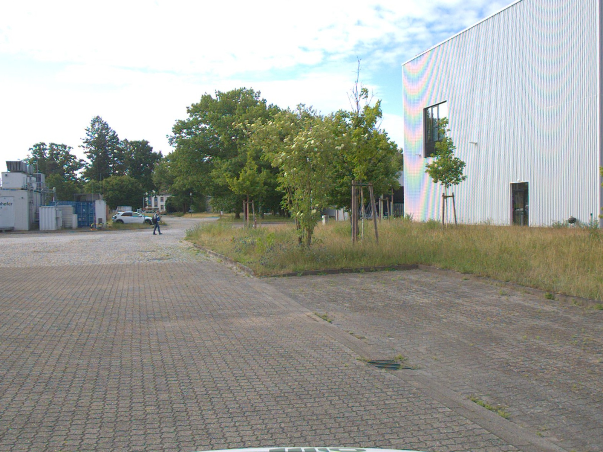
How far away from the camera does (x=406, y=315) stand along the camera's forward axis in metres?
9.50

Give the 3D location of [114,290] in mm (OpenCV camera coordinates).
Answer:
(-3909, 1288, 12630)

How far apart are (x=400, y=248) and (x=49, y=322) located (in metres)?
10.2

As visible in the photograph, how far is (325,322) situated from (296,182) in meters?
7.46

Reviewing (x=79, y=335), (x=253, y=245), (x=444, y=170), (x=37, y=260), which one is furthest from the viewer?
(x=444, y=170)

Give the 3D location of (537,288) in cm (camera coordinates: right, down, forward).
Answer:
(427, 107, 1113)

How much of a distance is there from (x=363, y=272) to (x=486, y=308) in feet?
17.6

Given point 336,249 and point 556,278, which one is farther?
point 336,249

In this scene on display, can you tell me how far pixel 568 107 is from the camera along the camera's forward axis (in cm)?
3623

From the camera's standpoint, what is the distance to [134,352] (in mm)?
7341

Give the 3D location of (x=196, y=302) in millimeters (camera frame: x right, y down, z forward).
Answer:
(-1915, 1328, 11071)

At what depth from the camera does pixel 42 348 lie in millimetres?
7447

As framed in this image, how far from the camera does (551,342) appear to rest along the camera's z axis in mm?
7471

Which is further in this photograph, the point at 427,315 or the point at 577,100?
the point at 577,100

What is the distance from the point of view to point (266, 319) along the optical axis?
962cm

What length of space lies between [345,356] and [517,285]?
5783mm

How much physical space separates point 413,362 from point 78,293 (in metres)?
7.91

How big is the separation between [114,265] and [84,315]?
9.04 metres

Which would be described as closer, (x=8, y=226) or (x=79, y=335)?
(x=79, y=335)

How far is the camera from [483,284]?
40.6 feet

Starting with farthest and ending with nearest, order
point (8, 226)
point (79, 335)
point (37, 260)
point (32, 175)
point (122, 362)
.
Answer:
point (32, 175) > point (8, 226) > point (37, 260) > point (79, 335) > point (122, 362)

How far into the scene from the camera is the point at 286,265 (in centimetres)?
1549

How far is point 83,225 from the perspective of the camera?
200 feet
